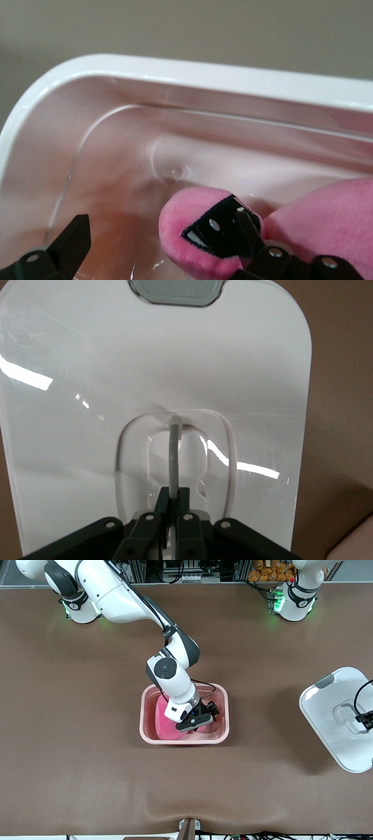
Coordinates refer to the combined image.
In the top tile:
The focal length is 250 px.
the toy @ (320, 223) range from camera (centimeters): 14.9
the toy @ (320, 223) left or right of hand: right
